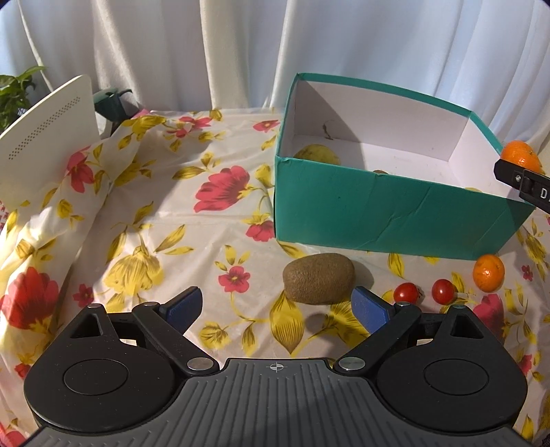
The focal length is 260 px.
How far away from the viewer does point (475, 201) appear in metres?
0.180

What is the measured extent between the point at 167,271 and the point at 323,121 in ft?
1.004

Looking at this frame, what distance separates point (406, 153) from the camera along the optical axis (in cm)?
37.5

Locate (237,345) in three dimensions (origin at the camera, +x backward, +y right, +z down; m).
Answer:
(-0.210, -0.033, 0.105)

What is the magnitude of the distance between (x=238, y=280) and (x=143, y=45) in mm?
424

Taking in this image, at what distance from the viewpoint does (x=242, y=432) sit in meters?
0.037

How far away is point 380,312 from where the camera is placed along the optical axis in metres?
0.101

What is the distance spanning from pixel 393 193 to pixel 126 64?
1.518 feet

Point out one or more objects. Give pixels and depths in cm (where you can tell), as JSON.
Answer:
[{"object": "pear", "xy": [318, 155]}, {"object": "kiwi", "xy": [319, 283], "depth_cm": 21.2}, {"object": "small orange", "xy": [488, 272], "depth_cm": 21.3}, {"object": "box", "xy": [388, 213], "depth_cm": 21.4}]

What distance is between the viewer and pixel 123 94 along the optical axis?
0.394m

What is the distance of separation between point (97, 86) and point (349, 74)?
51.7 cm

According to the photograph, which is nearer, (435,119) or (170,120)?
(435,119)

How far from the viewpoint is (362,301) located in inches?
4.81

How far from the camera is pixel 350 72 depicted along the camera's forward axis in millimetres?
377

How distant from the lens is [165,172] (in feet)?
1.132

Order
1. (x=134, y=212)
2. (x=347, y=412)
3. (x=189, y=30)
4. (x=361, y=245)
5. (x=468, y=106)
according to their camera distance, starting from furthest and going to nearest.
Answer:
(x=468, y=106) > (x=189, y=30) > (x=134, y=212) > (x=361, y=245) > (x=347, y=412)

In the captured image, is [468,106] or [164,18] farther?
[468,106]

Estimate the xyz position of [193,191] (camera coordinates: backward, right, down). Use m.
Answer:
(-0.322, -0.106, -0.046)
